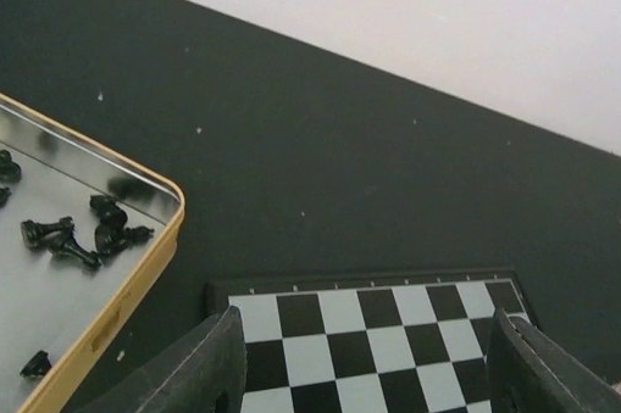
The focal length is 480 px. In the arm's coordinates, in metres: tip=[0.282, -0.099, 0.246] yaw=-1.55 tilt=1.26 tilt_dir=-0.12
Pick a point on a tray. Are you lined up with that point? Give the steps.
Tray: pixel (37, 300)
Going straight down, the gripper lands: below the image
Gap right in the image ≈ -0.119 m
Gap up in the image ≈ 0.101 m
Image right, in the arm's axes = (cos(yaw), sin(yaw)) = (cos(-1.55), sin(-1.55)) = (0.021, -1.000)
Image up, in the arm's axes = (-sin(yaw), cos(yaw)) = (1.000, 0.021)
Move = gap right × image right + gap up × image up = -0.119 × (0.021, -1.000) + 0.101 × (1.000, 0.021) = (0.099, 0.121) m
Goal = tip + move = (0.282, -0.099) + (0.099, 0.121) = (0.381, 0.022) m
Length of the move = √(0.099² + 0.121²) = 0.156 m
Lined up (within 0.02 m)? 0.156 ≥ 0.02, so no
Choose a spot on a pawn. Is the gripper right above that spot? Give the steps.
Pawn: pixel (37, 234)
Going straight down, the gripper lands: below the image
Gap right in the image ≈ -0.134 m
Gap up in the image ≈ 0.136 m
Image right, in the arm's axes = (cos(yaw), sin(yaw)) = (cos(-1.55), sin(-1.55)) = (0.021, -1.000)
Image up, in the arm's axes = (-sin(yaw), cos(yaw)) = (1.000, 0.021)
Move = gap right × image right + gap up × image up = -0.134 × (0.021, -1.000) + 0.136 × (1.000, 0.021) = (0.133, 0.137) m
Goal = tip + move = (0.282, -0.099) + (0.133, 0.137) = (0.415, 0.038) m
Length of the move = √(0.133² + 0.137²) = 0.191 m
Lined up (within 0.02 m)? 0.191 ≥ 0.02, so no
